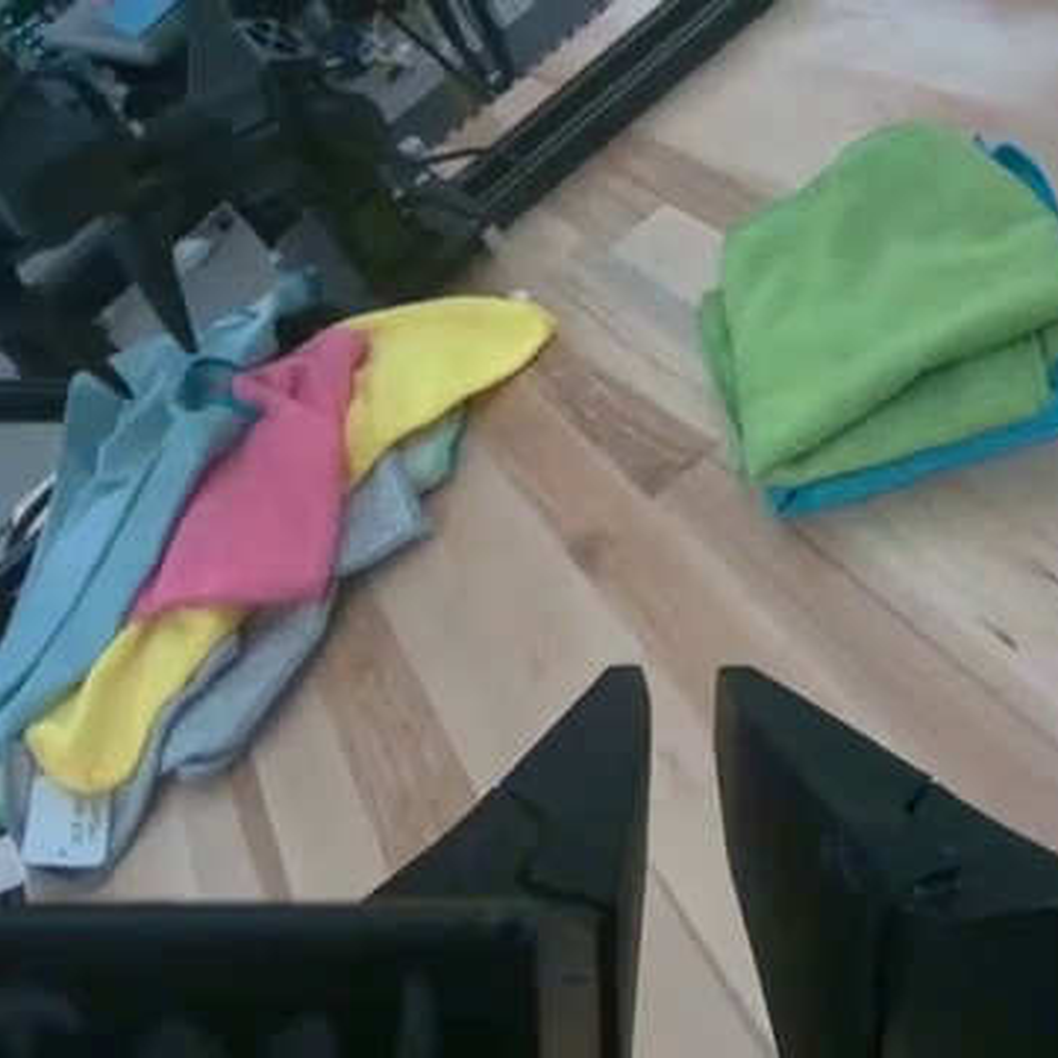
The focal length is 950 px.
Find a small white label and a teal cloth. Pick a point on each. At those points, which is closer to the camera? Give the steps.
Small white label: at (66, 827), depth ~ 44.8 cm
Teal cloth: at (145, 442), depth ~ 54.1 cm
Comparison: 44.8 < 54.1
Answer: small white label
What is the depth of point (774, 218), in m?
0.427
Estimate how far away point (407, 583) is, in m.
0.471
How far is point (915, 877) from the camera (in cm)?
6.1
